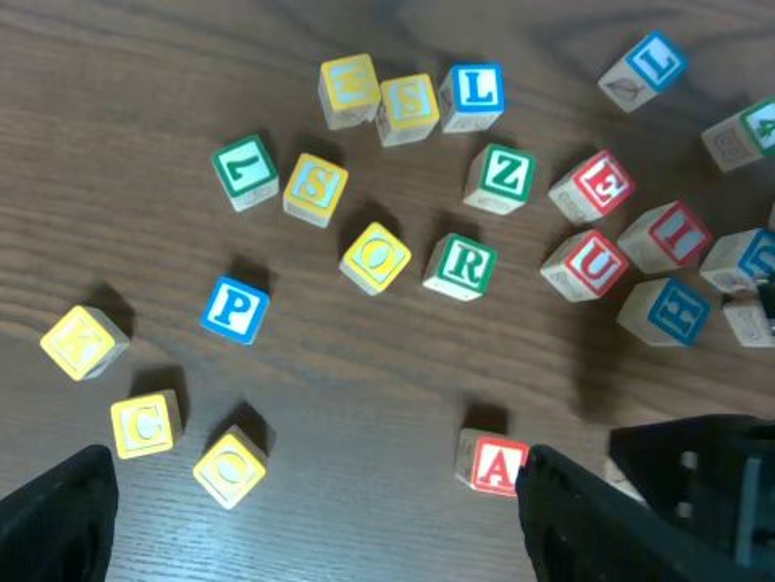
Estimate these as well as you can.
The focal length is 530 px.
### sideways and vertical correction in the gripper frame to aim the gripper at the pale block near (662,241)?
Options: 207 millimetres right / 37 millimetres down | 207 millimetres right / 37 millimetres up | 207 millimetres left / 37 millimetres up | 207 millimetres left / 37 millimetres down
207 millimetres right / 37 millimetres down

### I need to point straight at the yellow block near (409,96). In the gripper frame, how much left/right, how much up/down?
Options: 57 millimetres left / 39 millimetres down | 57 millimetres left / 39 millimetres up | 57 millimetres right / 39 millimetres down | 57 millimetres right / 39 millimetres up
57 millimetres right / 39 millimetres up

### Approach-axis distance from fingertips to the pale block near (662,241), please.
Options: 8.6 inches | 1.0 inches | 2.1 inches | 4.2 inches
8.6 inches

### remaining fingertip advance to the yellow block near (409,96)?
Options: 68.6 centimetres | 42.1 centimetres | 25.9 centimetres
25.9 centimetres

